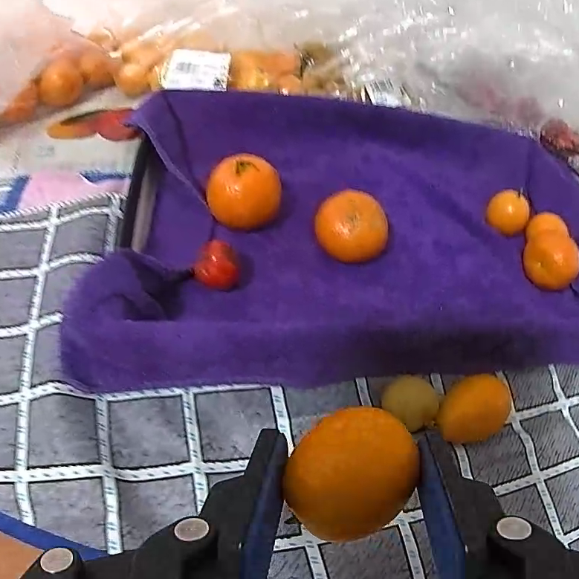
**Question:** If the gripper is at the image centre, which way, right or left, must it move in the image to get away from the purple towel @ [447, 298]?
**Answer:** Left.

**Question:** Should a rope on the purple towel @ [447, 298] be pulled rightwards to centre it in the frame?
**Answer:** No.

